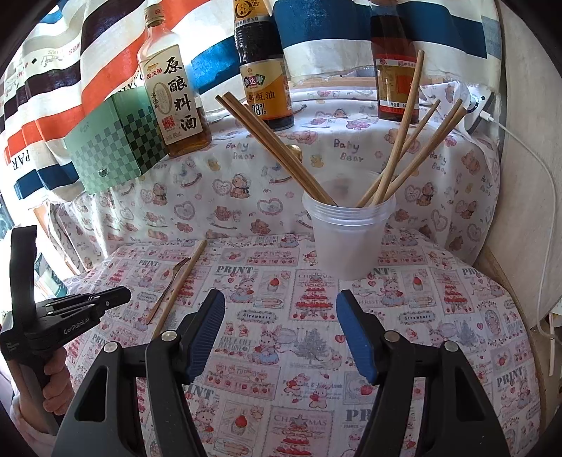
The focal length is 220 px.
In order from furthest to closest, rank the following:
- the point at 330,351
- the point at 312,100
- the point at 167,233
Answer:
the point at 167,233, the point at 312,100, the point at 330,351

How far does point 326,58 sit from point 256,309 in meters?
0.288

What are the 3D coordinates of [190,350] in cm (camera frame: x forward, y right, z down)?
(6.8, -3.4, 4.3)

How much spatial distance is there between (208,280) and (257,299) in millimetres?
80

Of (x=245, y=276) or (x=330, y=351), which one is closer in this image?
(x=330, y=351)

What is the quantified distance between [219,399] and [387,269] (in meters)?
0.236

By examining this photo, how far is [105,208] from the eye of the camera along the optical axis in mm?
320

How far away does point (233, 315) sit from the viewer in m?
0.229

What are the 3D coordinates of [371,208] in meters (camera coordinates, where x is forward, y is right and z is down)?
(0.172, 0.077, -0.024)

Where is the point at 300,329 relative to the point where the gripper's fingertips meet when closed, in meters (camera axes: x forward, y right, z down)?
(0.075, 0.018, 0.057)

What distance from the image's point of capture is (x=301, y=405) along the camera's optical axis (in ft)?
0.466

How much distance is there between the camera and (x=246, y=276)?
274 mm

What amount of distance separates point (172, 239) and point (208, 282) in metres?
0.146

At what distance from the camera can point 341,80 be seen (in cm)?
29.8

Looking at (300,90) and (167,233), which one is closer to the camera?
(300,90)

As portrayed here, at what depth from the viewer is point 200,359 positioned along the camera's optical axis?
7.3 centimetres

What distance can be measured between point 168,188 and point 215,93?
0.538 feet

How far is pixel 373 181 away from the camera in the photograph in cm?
23.5

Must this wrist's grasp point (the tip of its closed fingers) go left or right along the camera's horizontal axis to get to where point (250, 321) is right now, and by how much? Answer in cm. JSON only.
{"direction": "left", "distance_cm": 3.4}

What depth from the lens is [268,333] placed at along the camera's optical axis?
205mm

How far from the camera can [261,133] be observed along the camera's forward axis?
0.501 ft

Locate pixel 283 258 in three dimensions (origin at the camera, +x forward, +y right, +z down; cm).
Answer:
(28.8, 0.3, 2.9)

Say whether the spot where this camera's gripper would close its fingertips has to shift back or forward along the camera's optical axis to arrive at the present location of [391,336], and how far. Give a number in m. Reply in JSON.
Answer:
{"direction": "back", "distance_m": 0.059}

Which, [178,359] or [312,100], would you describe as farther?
[312,100]

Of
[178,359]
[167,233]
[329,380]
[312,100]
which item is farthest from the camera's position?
[167,233]

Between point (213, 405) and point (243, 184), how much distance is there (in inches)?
10.30

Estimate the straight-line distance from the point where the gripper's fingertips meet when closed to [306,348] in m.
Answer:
0.093
